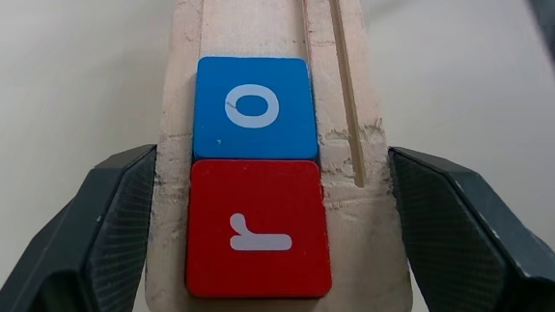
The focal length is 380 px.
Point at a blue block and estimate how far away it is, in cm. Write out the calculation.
Position in the image: (253, 101)
Endpoints: (195, 108), (313, 108)
Size in pixels = 313 - 195 = 118 px
Real size: about 3.1 cm
Depth = focal length * real size / size in pixels = 380 * 3.1 / 118 = 10.0 cm
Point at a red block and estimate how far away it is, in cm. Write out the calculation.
Position in the image: (258, 230)
Endpoints: (188, 228), (325, 228)
Size in pixels = 325 - 188 = 137 px
Real size: about 3.0 cm
Depth = focal length * real size / size in pixels = 380 * 3.0 / 137 = 8.3 cm
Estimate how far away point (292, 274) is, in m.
0.08
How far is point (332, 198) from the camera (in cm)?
9.4
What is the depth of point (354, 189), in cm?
9.5
